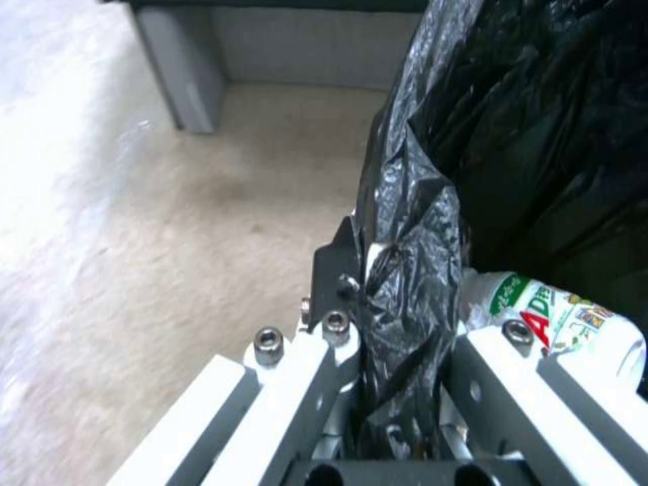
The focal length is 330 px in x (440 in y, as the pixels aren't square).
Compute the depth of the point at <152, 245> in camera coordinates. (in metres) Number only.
0.472
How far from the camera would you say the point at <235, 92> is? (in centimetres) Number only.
61.0
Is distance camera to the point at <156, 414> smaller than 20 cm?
No.
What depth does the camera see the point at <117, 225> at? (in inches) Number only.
19.3
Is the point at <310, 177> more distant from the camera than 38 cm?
Yes.
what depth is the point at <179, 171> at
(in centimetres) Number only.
53.3
